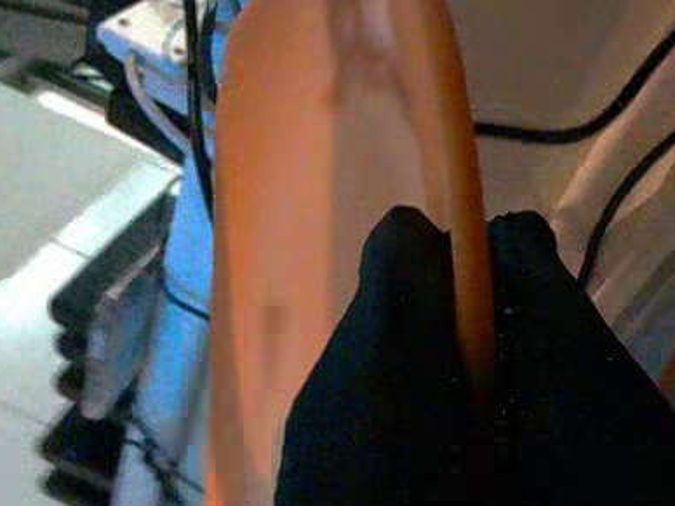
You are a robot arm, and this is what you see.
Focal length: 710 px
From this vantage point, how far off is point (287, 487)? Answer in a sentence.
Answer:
In this image, the depth of point (287, 487) is roughly 6.5 centimetres.
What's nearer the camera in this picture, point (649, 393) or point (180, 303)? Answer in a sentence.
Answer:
Of point (180, 303) and point (649, 393), the one nearer the lens is point (649, 393).
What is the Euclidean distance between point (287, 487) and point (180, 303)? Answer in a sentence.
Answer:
Point (287, 487) and point (180, 303) sit about 41.8 centimetres from each other.
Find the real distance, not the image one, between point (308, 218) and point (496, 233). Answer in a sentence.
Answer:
Measured point to point, point (308, 218) and point (496, 233) are 10.5 centimetres apart.
